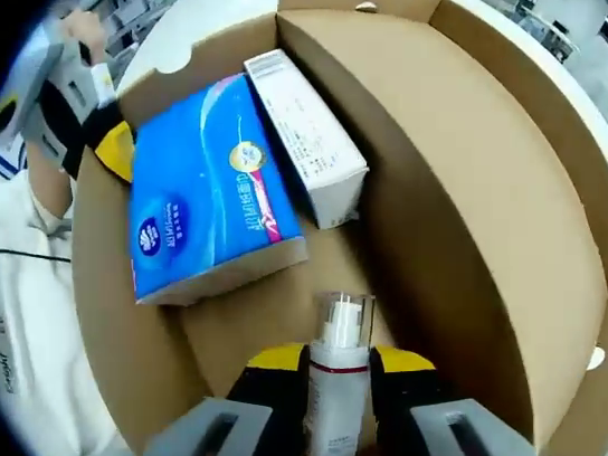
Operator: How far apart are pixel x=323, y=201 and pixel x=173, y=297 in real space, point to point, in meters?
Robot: That's roughly 0.100 meters.
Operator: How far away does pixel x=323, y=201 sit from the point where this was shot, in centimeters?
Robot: Roughly 10.9 centimeters.
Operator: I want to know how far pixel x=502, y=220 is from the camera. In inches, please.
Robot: Maybe 2.3 inches.
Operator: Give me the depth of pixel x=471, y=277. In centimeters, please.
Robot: About 6.0 centimeters.
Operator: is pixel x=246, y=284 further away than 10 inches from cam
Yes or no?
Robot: no
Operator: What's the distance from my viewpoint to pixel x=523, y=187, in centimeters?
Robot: Estimated at 6.7 centimeters.
